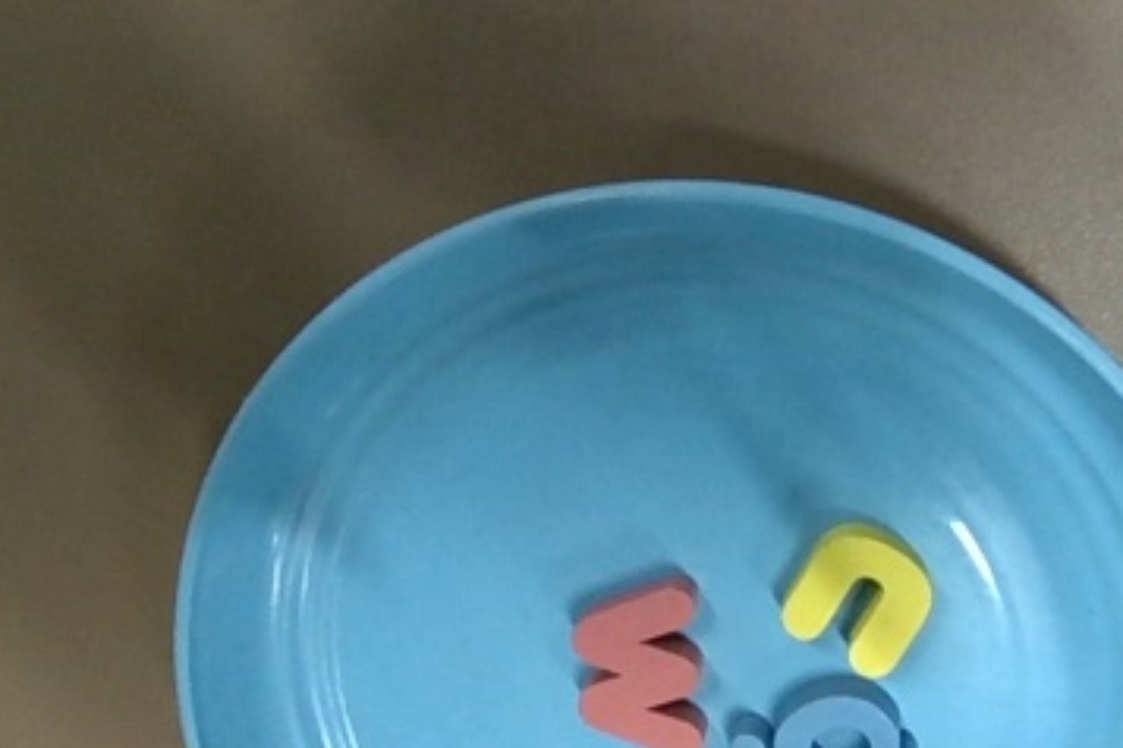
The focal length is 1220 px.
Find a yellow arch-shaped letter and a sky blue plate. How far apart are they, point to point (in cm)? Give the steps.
Yellow arch-shaped letter: at (854, 554), depth ≈ 21.8 cm
Sky blue plate: at (608, 388), depth ≈ 22.0 cm
Offset across the image ≈ 5.3 cm
Depth offset = 22.0 - 21.8 = 0.2 cm
Distance = sqrt(offset across the image^2 + depth offset^2) = sqrt(5.3^2 + 0.2^2) = 5.3 cm
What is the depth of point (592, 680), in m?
0.236
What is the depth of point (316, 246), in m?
0.227
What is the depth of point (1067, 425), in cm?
20.4
